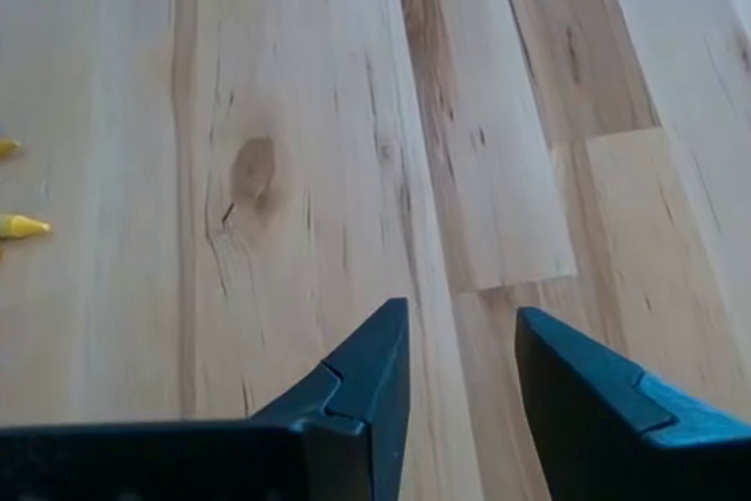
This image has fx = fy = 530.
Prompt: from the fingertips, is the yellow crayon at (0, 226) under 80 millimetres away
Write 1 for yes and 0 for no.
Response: 0

